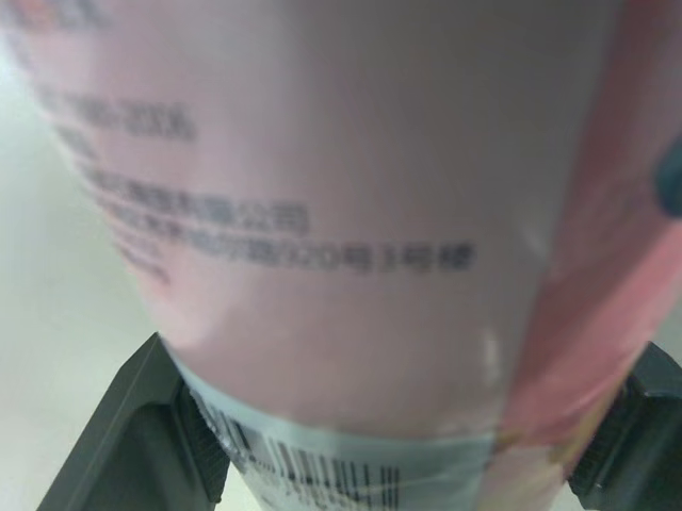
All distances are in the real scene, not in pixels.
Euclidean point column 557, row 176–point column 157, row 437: 6.2 centimeters
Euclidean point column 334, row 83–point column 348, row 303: 2.3 centimeters
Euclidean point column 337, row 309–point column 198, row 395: 2.8 centimeters
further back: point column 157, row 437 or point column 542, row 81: point column 157, row 437
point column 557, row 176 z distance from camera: 4.3 centimeters
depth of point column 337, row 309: 4.8 centimeters
